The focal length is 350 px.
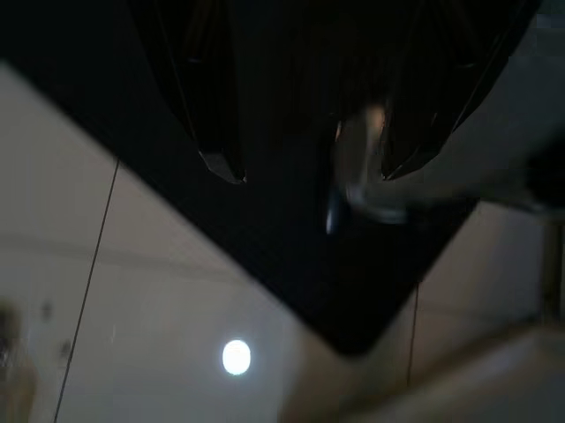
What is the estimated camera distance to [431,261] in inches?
26.09

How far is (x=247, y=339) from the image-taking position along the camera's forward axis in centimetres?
61.2

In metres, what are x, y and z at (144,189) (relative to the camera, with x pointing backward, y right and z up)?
(-0.640, -0.254, 0.052)

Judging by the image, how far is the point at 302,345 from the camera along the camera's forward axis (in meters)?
0.618

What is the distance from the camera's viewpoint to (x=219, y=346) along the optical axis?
60.8cm

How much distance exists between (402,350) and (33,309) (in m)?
0.667

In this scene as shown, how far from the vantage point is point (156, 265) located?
621 mm

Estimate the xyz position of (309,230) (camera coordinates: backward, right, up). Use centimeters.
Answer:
(-63.5, 5.1, -2.3)

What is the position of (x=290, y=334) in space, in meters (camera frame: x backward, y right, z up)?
(-0.619, 0.017, -0.209)

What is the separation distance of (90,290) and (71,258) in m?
0.068

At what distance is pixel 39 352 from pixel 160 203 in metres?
0.327

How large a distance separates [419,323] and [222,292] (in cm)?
37.5

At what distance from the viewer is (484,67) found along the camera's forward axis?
0.068 m

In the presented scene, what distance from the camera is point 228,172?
0.326ft

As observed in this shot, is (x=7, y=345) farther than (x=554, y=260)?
No

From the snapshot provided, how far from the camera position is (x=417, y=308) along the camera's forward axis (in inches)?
25.71

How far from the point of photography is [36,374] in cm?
57.9

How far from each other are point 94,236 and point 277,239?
34.0cm

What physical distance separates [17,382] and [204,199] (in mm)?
429
